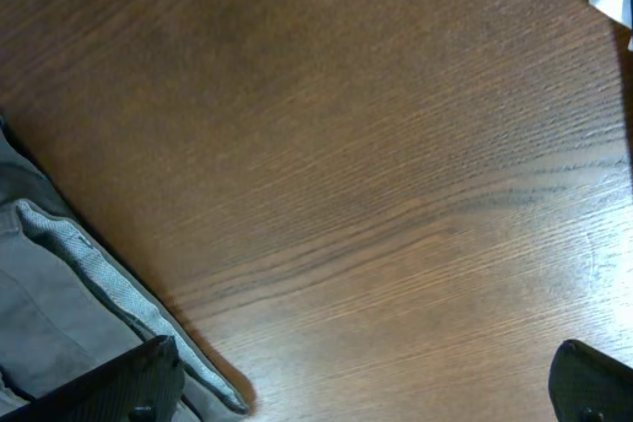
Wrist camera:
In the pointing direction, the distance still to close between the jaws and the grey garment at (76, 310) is 157 mm.
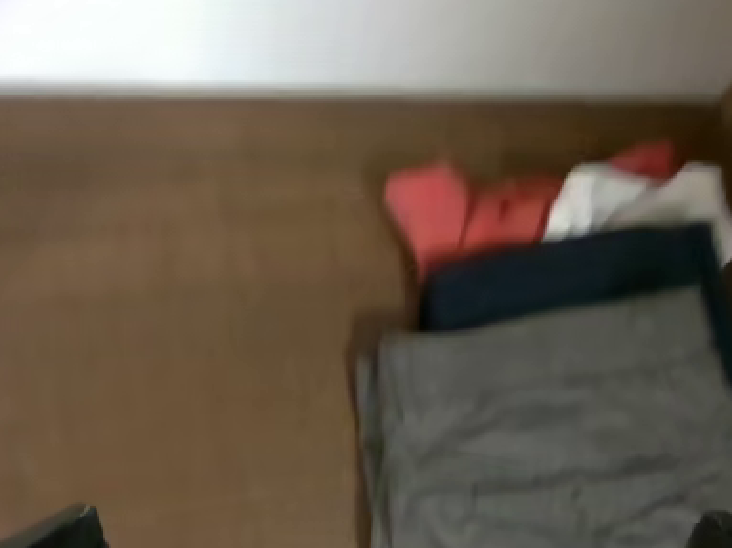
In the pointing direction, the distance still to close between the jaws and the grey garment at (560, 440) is 227 mm.
